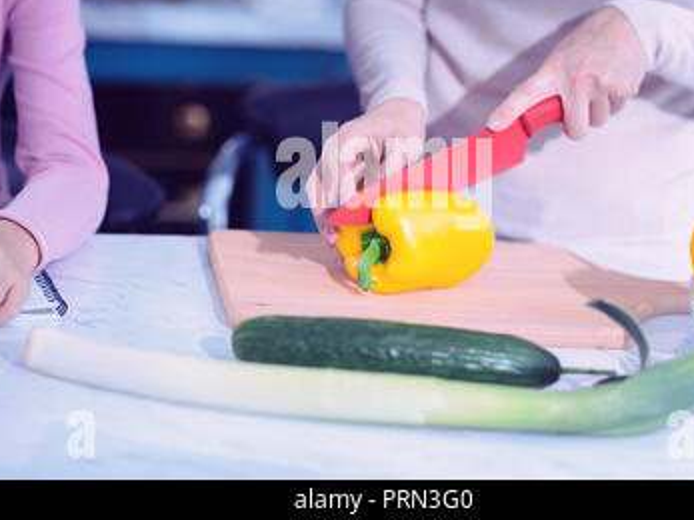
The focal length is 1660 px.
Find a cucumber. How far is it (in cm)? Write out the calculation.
Location: (397, 349)
Edge pixels: (233, 337), (557, 365)
Apparent size = sqrt((557 - 233)^2 + (365 - 337)^2) = 325 px
Real size ≈ 26.0 cm
Depth = focal length * real size / apparent size = 1660 * 26.0 / 325 = 132.8 cm
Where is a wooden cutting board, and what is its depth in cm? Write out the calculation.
Location: (477, 303)
Edge pixels: (217, 275), (685, 311)
Apparent size = sqrt((685 - 217)^2 + (311 - 275)^2) = 469 px
Real size ≈ 44.5 cm
Depth = focal length * real size / apparent size = 1660 * 44.5 / 469 = 157.5 cm
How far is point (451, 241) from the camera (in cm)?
157.1
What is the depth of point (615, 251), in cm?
183.8
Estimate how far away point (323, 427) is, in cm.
129.4
